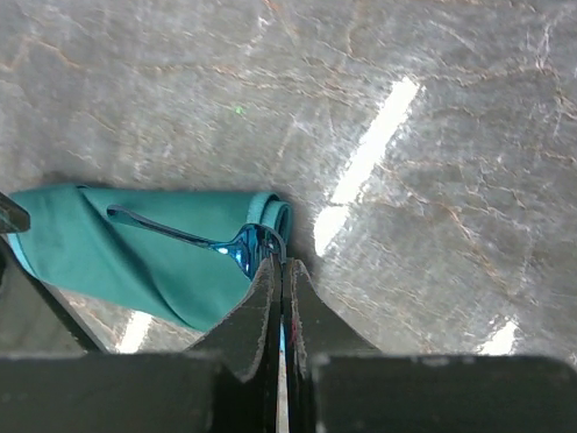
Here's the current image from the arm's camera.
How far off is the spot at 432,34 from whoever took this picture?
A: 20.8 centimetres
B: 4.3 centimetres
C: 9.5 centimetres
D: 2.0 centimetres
A
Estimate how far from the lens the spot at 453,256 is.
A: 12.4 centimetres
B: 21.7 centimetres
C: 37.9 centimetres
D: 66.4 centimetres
B
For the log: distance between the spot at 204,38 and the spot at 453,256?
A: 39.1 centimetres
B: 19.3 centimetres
B
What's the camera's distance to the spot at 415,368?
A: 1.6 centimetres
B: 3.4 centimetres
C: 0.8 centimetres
B
